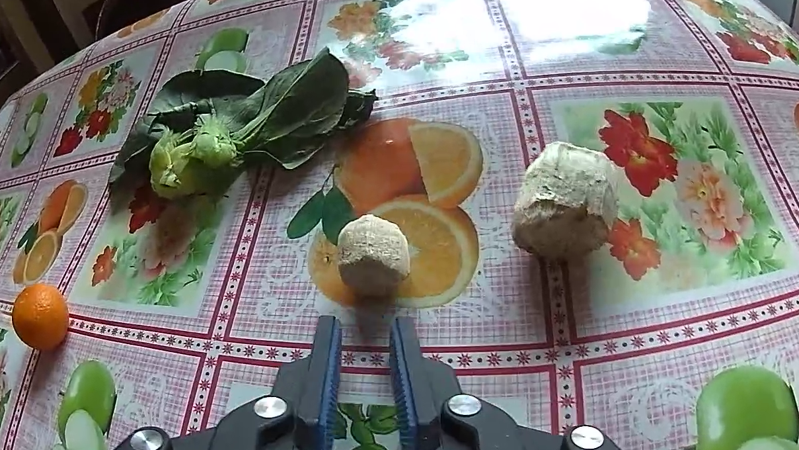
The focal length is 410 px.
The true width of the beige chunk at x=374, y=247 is 2.4 centimeters.
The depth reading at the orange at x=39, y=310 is 14.8 centimeters.
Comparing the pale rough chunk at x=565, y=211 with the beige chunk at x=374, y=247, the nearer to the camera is the pale rough chunk.
